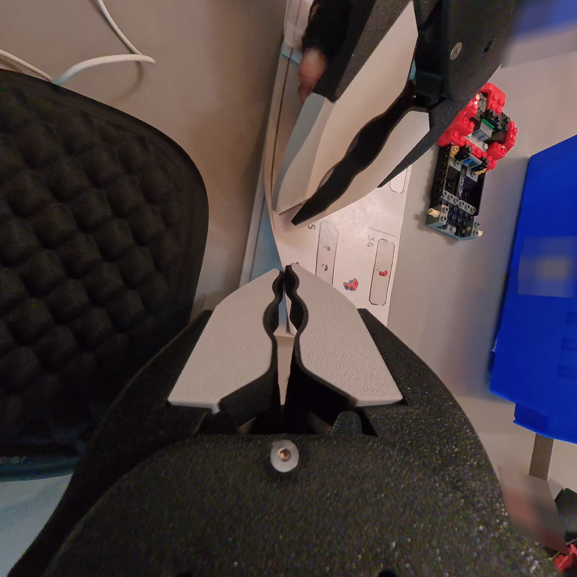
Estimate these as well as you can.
Relative to the camera, point (436,191) sits at a depth of 21.3 centimetres.
Checking point (147,148) against point (425,381), the farther from the camera turns out to be point (147,148).
Of point (118,212) and point (419,317), the one farther from the camera is point (419,317).
